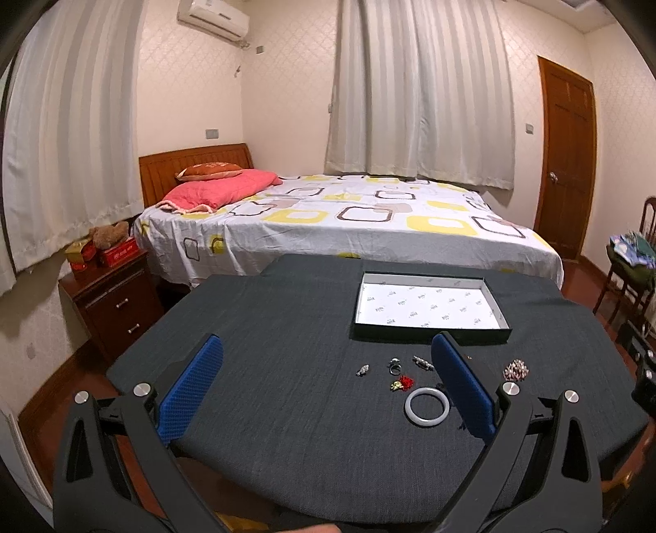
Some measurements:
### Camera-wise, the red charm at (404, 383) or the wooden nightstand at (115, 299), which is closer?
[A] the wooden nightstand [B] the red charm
B

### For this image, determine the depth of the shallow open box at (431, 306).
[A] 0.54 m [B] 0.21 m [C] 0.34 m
A

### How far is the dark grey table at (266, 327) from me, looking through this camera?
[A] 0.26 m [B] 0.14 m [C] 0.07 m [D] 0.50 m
D

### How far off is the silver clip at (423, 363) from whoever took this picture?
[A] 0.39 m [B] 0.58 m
A

